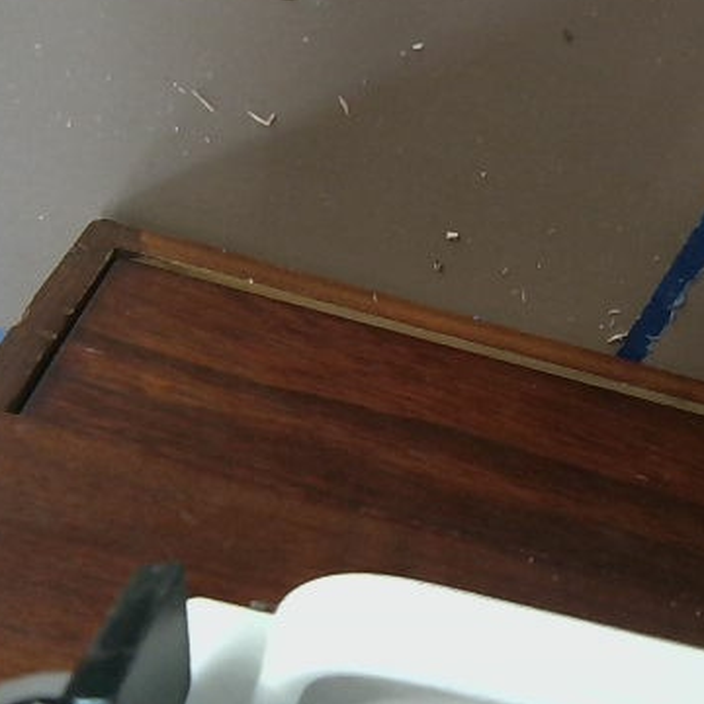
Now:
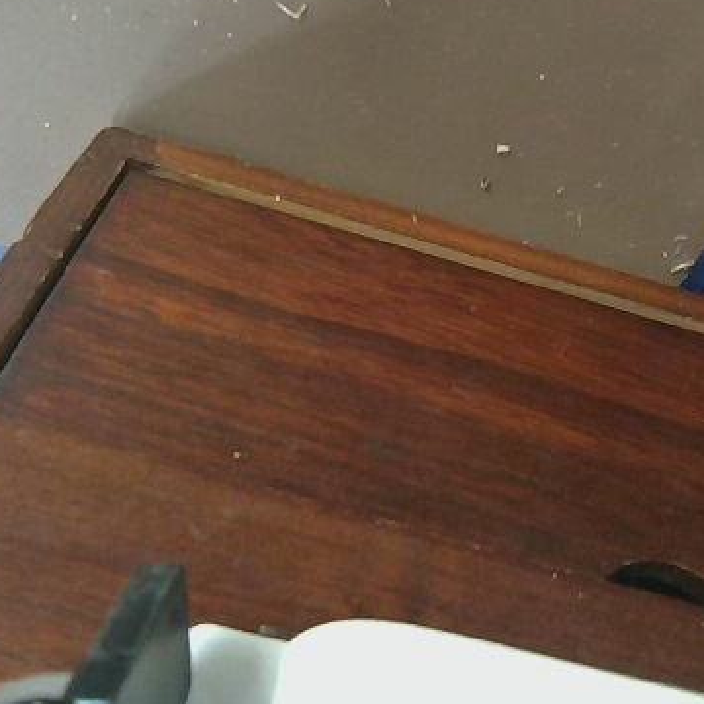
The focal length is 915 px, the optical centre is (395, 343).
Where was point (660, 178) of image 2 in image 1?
[592, 260]
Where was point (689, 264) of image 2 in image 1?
[623, 335]
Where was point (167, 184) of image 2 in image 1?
[151, 270]
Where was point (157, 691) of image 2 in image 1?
on the gripper
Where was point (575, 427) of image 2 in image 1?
[520, 483]
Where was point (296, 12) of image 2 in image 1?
[266, 120]
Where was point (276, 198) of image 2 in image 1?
[250, 281]
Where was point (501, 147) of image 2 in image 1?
[451, 234]
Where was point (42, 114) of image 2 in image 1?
[36, 208]
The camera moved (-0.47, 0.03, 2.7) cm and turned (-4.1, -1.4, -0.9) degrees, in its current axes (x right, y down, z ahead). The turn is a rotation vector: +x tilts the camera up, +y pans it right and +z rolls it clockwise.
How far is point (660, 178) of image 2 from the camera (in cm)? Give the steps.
Same point in image 1: (592, 260)
Lens distortion: small
Corrected for the turn = (592, 260) rotated by (4.1, 1.4, 0.9) degrees = (619, 196)
Disparity in x = 619 - 660 = -41 px
Pixels from centre = 619 - 395 = 224 px
Depth = (focal length × move right - pixels from centre × move ahead) / disparity = (915 × (-0.47) - 224 × 2.7) / (-41) = (-430.05 - 604.8) / (-41) = -1034.85 / (-41) = 25.2 cm
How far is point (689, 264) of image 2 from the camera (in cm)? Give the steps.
Same point in image 1: (623, 335)
Lens distortion: small
Corrected for the turn = (623, 335) rotated by (4.1, 1.4, 0.9) degrees = (648, 273)
Disparity in x = 648 - 689 = -41 px
Pixels from centre = 648 - 395 = 253 px
Depth = (focal length × move right - pixels from centre × move ahead) / disparity = (915 × (-0.47) - 253 × 2.7) / (-41) = (-430.05 - 683.1) / (-41) = -1113.15 / (-41) = 27.2 cm
